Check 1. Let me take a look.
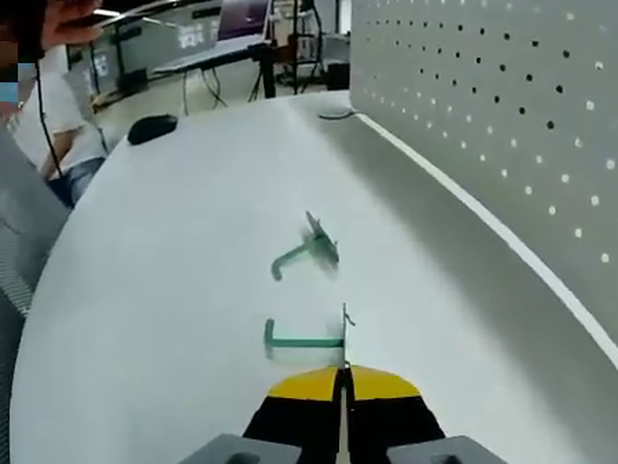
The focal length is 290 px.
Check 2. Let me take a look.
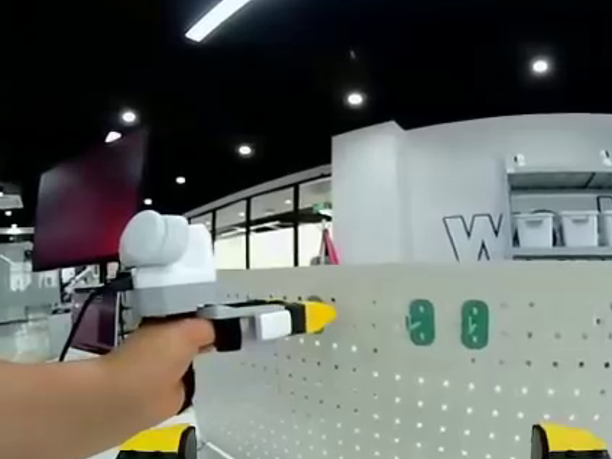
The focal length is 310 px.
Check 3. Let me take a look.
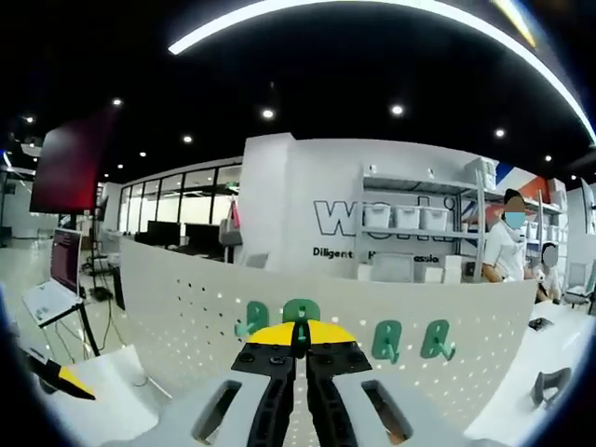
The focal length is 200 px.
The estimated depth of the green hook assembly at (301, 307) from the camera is 4.7 inches.
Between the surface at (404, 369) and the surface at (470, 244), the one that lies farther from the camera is the surface at (470, 244).
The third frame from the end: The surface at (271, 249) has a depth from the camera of 8.2 inches.
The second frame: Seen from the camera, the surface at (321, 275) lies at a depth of 13.6 inches.
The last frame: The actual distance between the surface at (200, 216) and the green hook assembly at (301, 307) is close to 165.8 inches.
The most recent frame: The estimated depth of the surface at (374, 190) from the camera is 94.9 inches.
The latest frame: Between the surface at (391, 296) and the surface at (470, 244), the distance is 114.7 inches.
